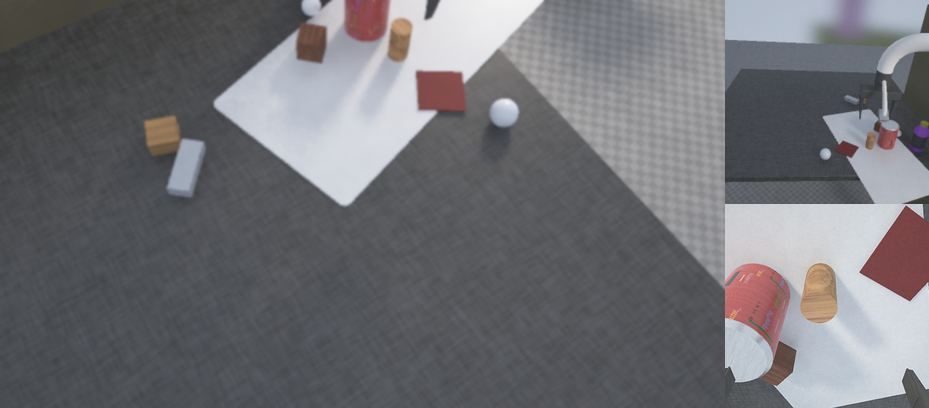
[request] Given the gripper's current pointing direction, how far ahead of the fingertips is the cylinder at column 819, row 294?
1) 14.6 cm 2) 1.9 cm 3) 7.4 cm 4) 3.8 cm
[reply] 3
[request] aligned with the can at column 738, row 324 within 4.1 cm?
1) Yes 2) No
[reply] 2
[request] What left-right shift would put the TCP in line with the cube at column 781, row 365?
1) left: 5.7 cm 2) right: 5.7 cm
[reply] 1
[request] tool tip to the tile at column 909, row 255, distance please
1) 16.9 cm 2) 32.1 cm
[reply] 1
